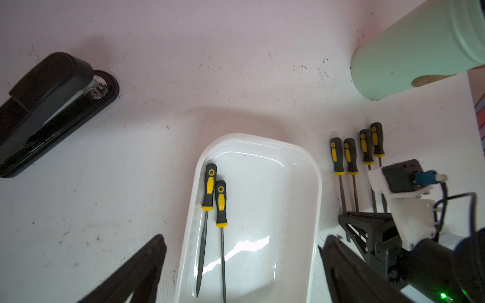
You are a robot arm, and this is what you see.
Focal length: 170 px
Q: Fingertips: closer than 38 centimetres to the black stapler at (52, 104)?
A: Yes
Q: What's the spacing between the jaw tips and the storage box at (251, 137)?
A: About 5.1 inches straight-line.
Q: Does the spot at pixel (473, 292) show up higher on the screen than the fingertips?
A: No.
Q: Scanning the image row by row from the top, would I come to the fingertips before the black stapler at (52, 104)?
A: No.
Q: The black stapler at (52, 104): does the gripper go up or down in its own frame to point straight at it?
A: Shift up.
